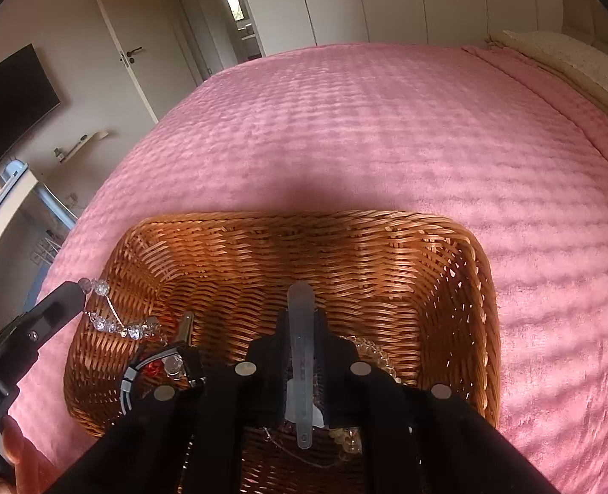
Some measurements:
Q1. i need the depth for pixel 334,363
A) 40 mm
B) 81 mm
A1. B) 81 mm

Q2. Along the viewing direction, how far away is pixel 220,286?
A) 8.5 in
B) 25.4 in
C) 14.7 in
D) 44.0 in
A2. A) 8.5 in

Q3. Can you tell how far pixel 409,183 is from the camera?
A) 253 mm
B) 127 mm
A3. A) 253 mm

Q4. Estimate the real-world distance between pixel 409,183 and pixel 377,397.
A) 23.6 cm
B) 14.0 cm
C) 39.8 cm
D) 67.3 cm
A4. A) 23.6 cm

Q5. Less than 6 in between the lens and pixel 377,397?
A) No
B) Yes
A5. B) Yes

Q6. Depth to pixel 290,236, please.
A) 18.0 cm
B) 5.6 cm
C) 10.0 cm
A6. A) 18.0 cm

